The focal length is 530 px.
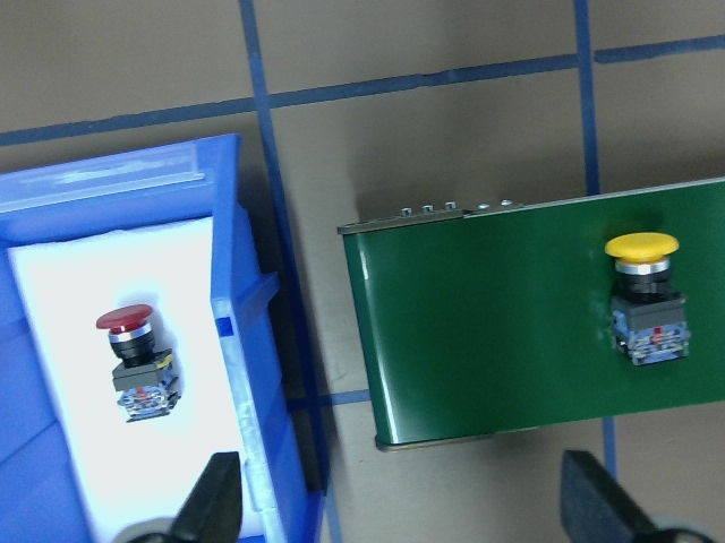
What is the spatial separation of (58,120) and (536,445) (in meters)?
0.459

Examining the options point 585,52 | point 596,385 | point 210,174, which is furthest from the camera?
point 585,52

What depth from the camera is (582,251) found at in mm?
344

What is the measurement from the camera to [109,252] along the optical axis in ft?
1.255

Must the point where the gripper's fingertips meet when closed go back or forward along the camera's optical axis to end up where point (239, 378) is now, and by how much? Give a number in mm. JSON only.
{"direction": "forward", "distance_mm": 123}

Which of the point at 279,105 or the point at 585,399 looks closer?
the point at 585,399

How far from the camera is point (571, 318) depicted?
352 mm

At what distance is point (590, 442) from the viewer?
441 millimetres

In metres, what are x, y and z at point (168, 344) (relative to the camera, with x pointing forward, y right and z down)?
(0.394, -0.148, 0.053)

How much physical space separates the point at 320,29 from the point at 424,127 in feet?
0.339

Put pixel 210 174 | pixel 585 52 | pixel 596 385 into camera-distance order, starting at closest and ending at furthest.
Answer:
pixel 210 174 → pixel 596 385 → pixel 585 52

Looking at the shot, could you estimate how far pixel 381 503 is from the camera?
0.452 metres

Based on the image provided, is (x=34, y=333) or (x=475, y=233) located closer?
(x=475, y=233)

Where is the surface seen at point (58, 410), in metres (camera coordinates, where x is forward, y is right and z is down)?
(0.404, -0.237, 0.105)

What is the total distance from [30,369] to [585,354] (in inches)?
15.66

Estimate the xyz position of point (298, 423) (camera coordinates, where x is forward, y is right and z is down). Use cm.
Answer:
(43.7, -5.6, 12.5)

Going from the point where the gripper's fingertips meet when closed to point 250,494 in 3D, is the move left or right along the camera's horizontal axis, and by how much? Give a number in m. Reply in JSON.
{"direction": "left", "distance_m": 0.078}

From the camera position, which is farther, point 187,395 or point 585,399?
point 187,395

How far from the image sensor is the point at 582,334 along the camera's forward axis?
1.161 feet

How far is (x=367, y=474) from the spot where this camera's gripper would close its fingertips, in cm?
30.8

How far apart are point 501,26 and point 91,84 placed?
0.305 m

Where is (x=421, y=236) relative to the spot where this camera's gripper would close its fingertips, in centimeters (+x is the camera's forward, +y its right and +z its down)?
(18.0, 2.4, -8.1)

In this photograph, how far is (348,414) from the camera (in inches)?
17.17

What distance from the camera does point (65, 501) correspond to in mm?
399

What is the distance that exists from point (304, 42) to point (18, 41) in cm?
21.1

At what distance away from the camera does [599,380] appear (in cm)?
35.9

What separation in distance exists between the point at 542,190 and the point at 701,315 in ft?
0.455
